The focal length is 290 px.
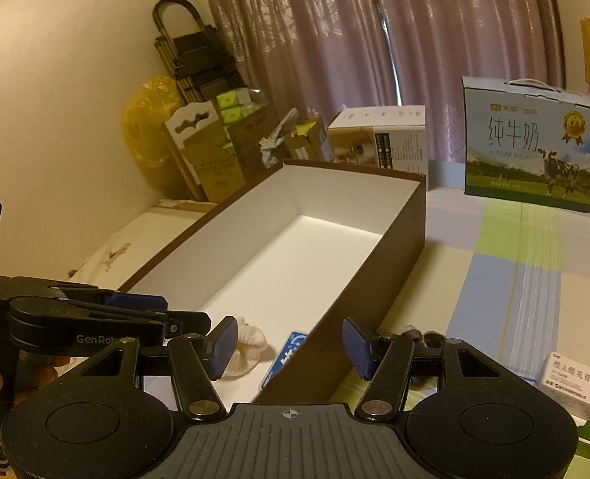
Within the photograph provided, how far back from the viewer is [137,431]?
1.69 inches

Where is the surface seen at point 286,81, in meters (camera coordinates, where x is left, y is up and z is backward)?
(0.042, 0.896, -1.502)

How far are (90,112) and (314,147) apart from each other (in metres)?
1.118

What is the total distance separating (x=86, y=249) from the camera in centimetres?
125.5

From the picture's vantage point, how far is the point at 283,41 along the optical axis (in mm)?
1342

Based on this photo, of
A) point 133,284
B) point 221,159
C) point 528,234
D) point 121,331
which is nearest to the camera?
point 121,331

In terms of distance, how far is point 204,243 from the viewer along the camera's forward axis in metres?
0.385

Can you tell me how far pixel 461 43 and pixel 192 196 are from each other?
1457 millimetres

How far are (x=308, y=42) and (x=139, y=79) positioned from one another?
0.908 metres

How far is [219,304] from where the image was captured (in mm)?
400

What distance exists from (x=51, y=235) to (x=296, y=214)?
1330mm

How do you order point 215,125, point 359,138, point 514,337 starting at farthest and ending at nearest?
point 215,125
point 359,138
point 514,337

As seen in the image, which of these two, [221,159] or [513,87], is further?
[221,159]

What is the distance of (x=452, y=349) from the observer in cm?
7.6

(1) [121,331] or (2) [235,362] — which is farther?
(2) [235,362]

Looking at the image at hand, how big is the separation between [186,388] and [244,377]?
0.268m

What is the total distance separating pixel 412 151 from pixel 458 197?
114 millimetres

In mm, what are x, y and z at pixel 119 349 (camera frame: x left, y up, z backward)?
(54, -33, -74)

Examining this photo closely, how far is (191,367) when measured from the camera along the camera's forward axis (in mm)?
71

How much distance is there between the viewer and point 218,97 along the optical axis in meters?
1.265

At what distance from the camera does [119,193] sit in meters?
1.341

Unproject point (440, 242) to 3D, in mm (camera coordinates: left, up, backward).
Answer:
(-208, -2, -386)

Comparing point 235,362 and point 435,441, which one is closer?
point 435,441
